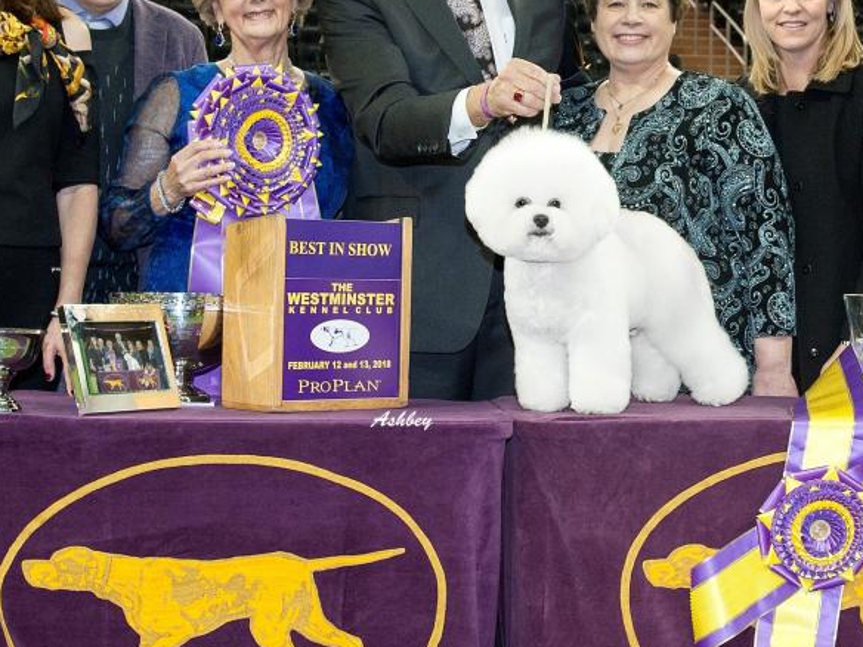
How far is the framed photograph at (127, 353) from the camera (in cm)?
187.0
